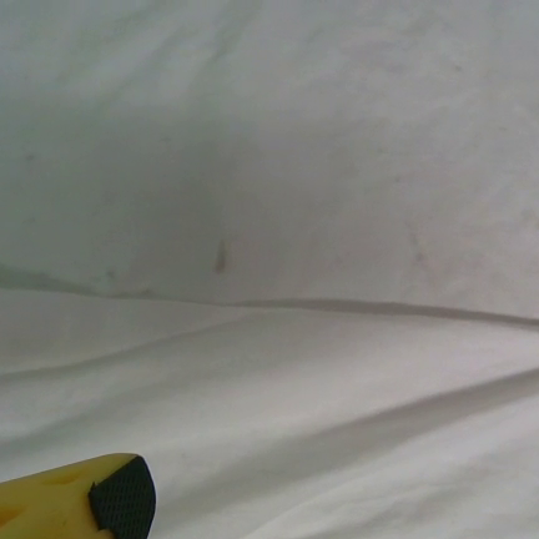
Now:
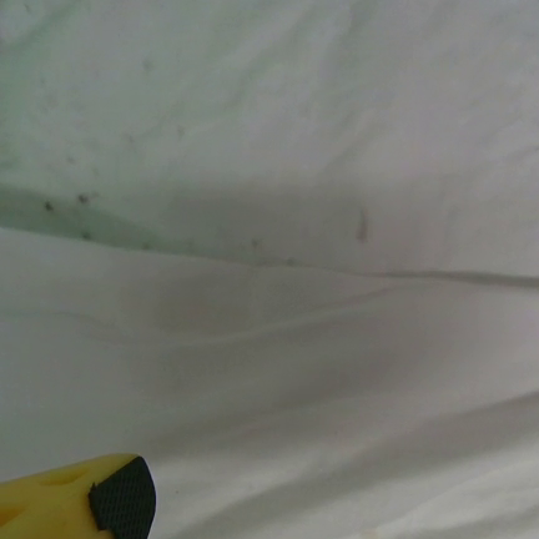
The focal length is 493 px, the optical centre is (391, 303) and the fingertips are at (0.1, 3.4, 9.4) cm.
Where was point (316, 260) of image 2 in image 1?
[172, 290]
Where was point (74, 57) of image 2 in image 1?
out of view
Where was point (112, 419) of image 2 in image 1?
out of view
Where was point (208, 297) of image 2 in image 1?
[58, 329]
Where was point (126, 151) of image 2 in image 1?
out of view
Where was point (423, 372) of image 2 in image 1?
[274, 396]
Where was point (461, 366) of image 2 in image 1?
[311, 389]
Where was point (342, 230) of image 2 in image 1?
[201, 260]
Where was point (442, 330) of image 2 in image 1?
[295, 355]
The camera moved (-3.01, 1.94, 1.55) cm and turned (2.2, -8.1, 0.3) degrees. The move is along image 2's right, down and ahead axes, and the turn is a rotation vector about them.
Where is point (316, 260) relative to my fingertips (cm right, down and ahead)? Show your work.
Match in image 1: (172, 290)
Lens distortion: small
Without the rotation = (172, 290) rotated by (-2.2, 8.1, -0.3) degrees = (251, 310)
Disparity in x = 251 - 316 = -65 px
Pixels from centre = 251 - 391 = -140 px
Depth = (focal length · move right - pixels from centre · move ahead) / disparity = (493 · (-3.01) - (-140) · 1.55) / (-65) = (-1483.93 - (-217)) / (-65) = -1266.93 / (-65) = 19.5 cm
Right of the camera = (x - centre x) · depth / focal length = (316 - 391) · 19.5 / 493 = -3.0 cm
Down from the camera = (y - centre y) · depth / focal length = (260 - 303) · 19.5 / 493 = -1.7 cm
Offset = (right, down, depth) - fingertips = (-3.0, -1.7, 19.5) - (0.1, 3.4, 9.4) = (-3.1, -5.1, 10.1) cm
Is that point where the fingertips would close? no
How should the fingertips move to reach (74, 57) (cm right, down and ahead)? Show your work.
Match in image 1: out of view, so can't triangulate
Depth ≈ 19.1 cm
Right of the camera ≈ -12.5 cm
Down from the camera ≈ -9.7 cm
Offset = (right, down, depth) - fingertips = (-12.5, -9.7, 19.1) - (0.1, 3.4, 9.4) = (-12.6, -13.1, 9.7) cm
Is that point where the fingertips would close? no
